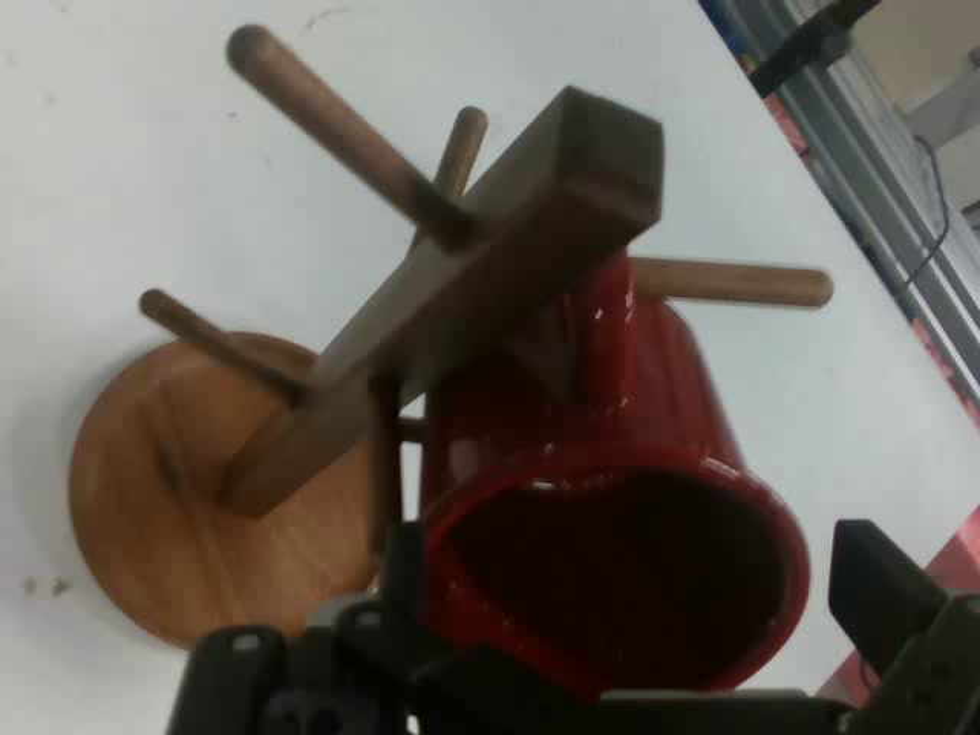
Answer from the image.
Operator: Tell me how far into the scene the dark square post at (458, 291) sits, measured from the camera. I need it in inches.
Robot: 8.2 in
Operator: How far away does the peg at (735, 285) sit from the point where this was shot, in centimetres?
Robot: 20.8 cm
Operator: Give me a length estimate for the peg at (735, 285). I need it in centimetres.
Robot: 4.3 cm
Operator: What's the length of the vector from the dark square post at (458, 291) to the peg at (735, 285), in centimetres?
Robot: 6.2 cm
